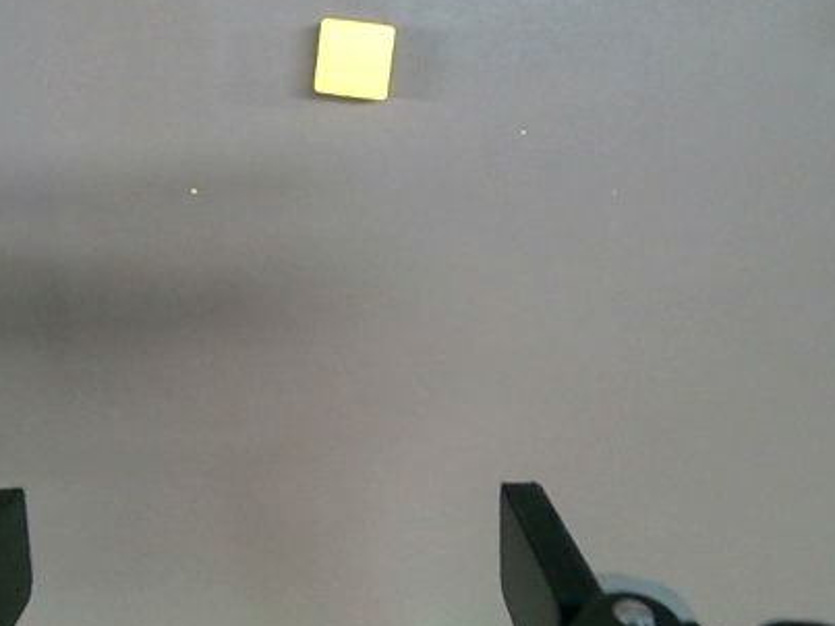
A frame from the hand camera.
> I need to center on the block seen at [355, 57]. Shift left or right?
right
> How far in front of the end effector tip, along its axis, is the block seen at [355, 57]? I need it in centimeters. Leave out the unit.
38.9
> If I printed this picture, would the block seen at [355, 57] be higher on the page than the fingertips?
yes
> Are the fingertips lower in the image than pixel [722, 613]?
no
